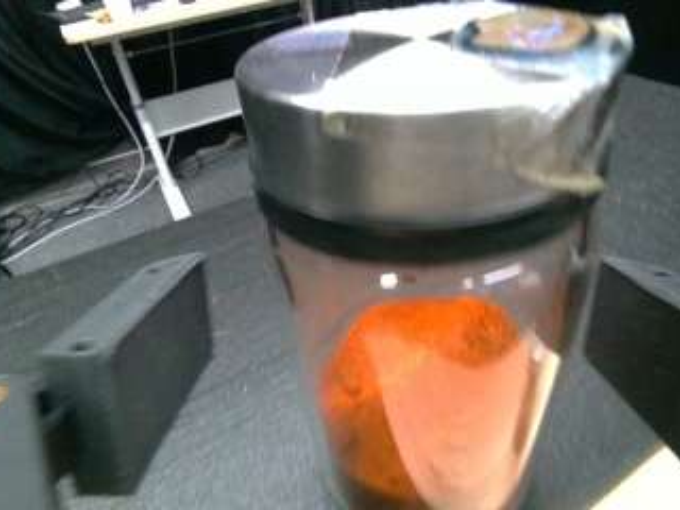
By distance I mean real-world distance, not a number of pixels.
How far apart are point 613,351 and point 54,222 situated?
6.677ft

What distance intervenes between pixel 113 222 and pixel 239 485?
5.351 feet

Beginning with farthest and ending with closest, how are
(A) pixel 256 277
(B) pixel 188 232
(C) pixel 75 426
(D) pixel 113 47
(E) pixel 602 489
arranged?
(D) pixel 113 47 → (B) pixel 188 232 → (A) pixel 256 277 → (E) pixel 602 489 → (C) pixel 75 426

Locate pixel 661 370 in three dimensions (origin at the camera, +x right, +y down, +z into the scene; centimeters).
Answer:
(5.7, 2.0, 7.9)

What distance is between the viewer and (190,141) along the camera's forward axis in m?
1.959

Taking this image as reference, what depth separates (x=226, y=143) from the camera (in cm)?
205.0

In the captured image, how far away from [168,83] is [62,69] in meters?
0.404

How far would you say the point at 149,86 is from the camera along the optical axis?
1700 millimetres

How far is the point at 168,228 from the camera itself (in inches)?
22.14

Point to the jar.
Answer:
[426,211]

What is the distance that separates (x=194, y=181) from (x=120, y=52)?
0.525m

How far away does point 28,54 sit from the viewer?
1.687 meters

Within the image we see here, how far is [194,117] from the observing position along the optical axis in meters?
1.742

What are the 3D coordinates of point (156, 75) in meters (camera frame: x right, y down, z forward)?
(-0.666, -0.652, 1.693)

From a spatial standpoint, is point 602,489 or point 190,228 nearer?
point 602,489

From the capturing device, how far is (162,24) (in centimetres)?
131.5

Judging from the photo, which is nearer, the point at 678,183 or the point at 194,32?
the point at 678,183

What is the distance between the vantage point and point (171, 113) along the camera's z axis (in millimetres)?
1700
